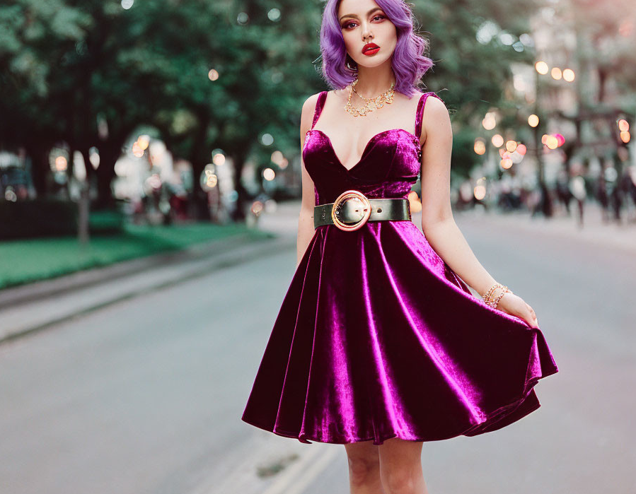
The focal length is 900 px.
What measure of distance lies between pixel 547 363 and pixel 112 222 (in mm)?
23716

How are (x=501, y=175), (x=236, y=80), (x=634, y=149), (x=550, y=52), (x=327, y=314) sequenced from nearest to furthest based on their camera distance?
(x=327, y=314), (x=236, y=80), (x=550, y=52), (x=634, y=149), (x=501, y=175)

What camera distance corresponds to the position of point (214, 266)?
19573 millimetres

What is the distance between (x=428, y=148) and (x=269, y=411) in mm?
982

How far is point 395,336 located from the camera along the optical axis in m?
2.72

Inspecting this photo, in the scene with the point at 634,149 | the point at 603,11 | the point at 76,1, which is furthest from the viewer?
the point at 634,149

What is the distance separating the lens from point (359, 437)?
8.71ft

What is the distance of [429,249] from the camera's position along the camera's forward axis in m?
2.88

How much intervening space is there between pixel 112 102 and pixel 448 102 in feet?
64.6

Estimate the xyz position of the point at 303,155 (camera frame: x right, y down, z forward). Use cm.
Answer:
(-5, -29, 289)

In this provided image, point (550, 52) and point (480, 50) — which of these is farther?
point (550, 52)

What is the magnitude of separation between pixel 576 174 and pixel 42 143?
20078 mm

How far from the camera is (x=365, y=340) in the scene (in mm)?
2728

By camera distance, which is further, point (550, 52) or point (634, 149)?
point (634, 149)

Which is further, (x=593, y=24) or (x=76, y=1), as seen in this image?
(x=593, y=24)

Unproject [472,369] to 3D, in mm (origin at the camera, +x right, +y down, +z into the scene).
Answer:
(464, 370, 2710)

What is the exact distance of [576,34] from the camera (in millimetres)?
56490

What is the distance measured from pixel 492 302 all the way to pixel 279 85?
78.8ft

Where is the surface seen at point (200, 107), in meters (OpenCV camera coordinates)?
(-3.57, -4.24, 27.63)

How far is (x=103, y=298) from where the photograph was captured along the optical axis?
46.7 feet

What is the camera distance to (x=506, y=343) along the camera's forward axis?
271cm

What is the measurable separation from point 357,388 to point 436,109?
94 centimetres

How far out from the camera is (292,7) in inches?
710
